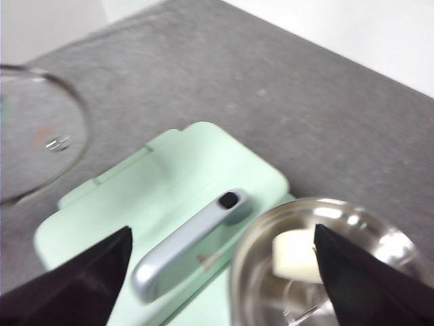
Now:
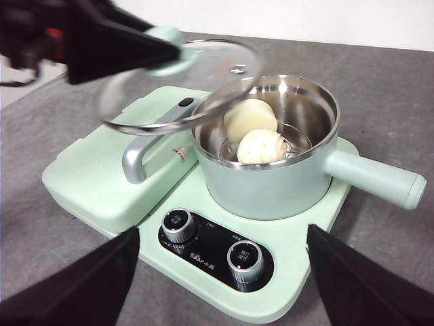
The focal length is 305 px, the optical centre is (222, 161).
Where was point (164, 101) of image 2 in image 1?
[202, 154]
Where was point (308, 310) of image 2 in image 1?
out of view
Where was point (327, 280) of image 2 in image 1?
on the gripper
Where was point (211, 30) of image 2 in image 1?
[279, 21]
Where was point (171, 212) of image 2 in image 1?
out of view
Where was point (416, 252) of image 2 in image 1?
out of view
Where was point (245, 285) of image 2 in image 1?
out of view
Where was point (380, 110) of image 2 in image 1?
out of view
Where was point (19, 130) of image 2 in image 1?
[34, 105]
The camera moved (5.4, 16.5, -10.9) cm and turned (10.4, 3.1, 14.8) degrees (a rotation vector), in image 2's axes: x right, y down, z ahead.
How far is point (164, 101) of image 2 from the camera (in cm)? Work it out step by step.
Match in image 1: (202, 154)
Lens distortion: small
Corrected for the turn = (202, 154) rotated by (-10.4, -3.1, -14.8) degrees = (191, 217)
Shift in y = 217 − 101 = 116 px
Pixels from centre = 217 − 161 = 56 px
Depth = (focal length × move down − pixels from centre × move ahead) ÷ shift = (305 × 16.5 − 56 × (-10.9)) ÷ 116 = (5032.5 − (-610.4)) ÷ 116 = 5642.9 ÷ 116 = 48.6 cm
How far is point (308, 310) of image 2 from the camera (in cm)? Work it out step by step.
Match in image 1: out of view, so can't triangulate
Depth ≈ 30.9 cm
